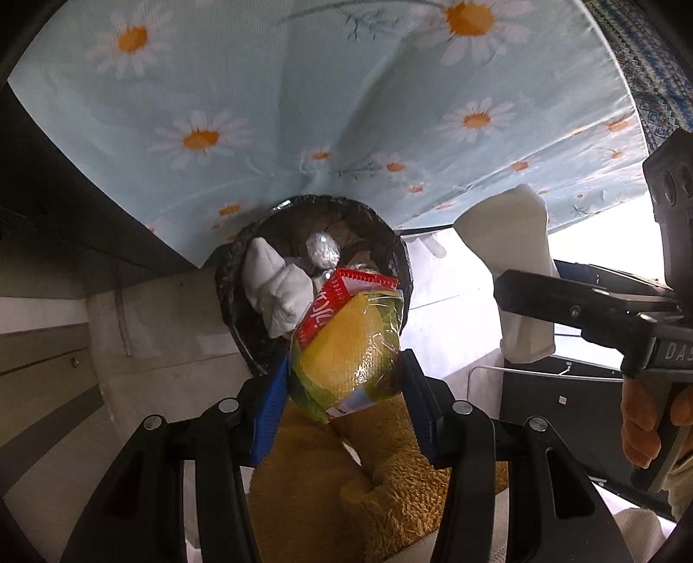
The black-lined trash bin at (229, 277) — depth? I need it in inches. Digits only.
10.6
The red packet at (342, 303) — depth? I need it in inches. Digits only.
4.6
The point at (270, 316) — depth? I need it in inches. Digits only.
13.4
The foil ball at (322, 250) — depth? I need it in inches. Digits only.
15.3
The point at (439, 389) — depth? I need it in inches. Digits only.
3.4
